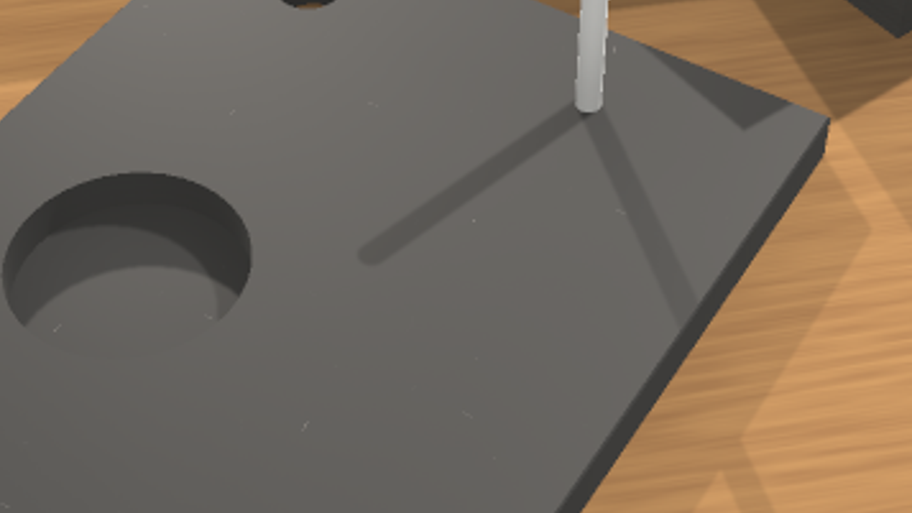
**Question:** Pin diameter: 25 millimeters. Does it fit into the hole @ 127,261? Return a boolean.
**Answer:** true

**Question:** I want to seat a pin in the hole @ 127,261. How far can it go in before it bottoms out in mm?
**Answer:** 10

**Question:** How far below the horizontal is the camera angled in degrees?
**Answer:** 48

